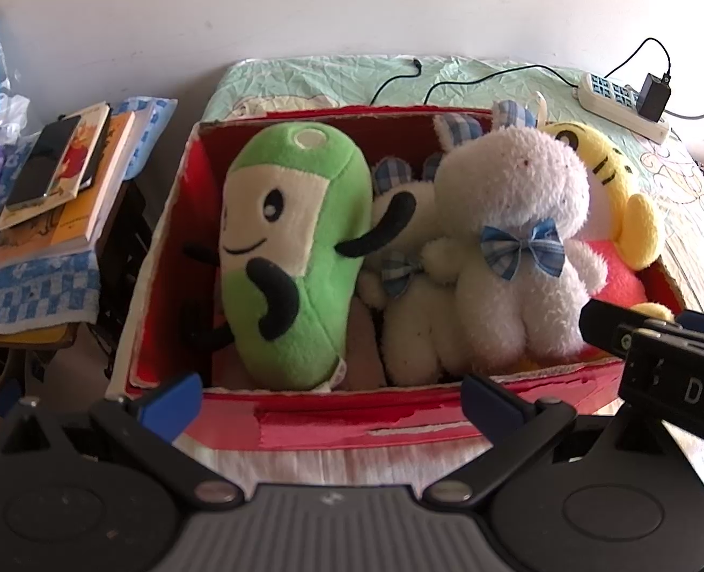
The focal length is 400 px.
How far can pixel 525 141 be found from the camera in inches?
6.33

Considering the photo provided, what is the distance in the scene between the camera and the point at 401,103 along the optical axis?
48.7 cm

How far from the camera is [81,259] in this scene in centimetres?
36.1

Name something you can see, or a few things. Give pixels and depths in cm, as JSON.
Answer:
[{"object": "blue bow", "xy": [513, 243], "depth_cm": 17.0}, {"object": "green plush", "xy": [293, 254], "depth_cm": 16.4}, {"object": "phone", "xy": [46, 160], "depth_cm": 40.3}, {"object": "yellow tiger plush", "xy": [607, 189], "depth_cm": 19.4}, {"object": "red cardboard box", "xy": [323, 429], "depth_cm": 17.2}, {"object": "cluttered side table", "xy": [1, 286], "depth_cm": 34.7}]

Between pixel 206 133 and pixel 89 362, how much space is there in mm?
744

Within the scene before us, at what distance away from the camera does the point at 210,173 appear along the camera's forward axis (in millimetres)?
273

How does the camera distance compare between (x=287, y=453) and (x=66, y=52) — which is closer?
(x=287, y=453)

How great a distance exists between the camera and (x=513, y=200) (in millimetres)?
163

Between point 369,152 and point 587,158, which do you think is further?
point 369,152

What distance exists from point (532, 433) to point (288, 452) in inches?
8.45

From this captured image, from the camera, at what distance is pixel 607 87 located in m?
0.498

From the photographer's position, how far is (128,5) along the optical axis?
1.487 feet

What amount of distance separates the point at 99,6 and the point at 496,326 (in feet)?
2.381

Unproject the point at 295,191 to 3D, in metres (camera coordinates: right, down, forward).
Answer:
(-0.024, -0.040, 0.166)

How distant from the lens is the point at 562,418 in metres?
0.080

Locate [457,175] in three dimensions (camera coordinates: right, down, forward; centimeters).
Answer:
(4.9, -5.0, 17.5)

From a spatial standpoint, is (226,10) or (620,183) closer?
(620,183)

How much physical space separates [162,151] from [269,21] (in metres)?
0.349
